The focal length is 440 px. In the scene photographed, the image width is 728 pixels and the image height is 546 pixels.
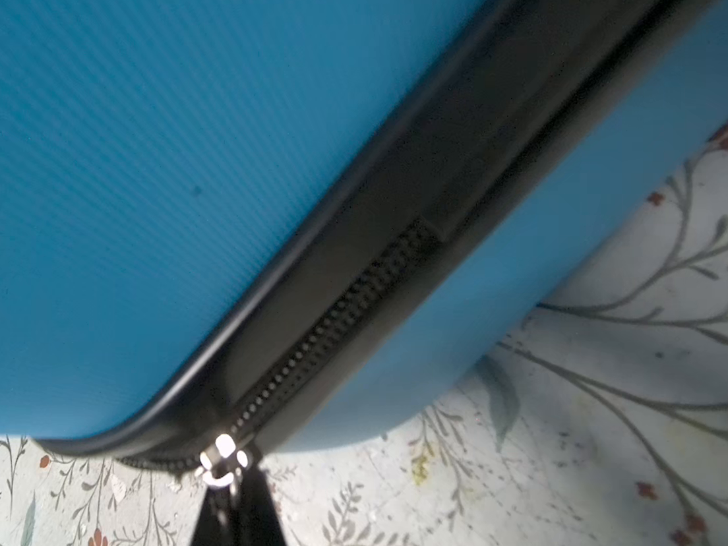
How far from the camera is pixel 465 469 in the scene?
6.38 inches

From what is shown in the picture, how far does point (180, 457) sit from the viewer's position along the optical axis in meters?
0.088

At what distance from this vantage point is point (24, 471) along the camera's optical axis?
256mm

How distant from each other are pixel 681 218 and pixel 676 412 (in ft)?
0.171

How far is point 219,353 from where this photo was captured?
0.079m

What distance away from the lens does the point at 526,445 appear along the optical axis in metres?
0.158

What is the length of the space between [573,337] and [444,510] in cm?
6.6

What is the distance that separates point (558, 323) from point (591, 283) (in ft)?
0.050

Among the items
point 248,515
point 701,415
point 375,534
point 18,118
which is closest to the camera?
point 18,118

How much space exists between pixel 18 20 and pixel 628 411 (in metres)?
0.166

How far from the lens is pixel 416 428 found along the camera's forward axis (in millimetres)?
171

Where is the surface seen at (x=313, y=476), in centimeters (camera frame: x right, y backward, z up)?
(-2.2, -18.0, -7.5)

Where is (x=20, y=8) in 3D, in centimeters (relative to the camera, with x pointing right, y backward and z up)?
(-3.3, -3.4, 2.4)

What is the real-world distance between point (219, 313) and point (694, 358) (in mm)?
133

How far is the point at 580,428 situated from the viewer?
154 millimetres

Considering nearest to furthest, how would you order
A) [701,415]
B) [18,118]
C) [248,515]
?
[18,118]
[248,515]
[701,415]

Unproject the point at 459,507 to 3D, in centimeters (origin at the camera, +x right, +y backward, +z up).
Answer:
(2.7, -16.0, -6.9)

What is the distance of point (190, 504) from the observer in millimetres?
198

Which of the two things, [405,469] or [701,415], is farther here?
[405,469]

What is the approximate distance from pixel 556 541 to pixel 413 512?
40 millimetres

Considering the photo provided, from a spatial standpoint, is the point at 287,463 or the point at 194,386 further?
the point at 287,463

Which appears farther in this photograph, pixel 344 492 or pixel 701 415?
pixel 344 492

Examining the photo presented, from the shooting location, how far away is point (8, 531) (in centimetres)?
24.7
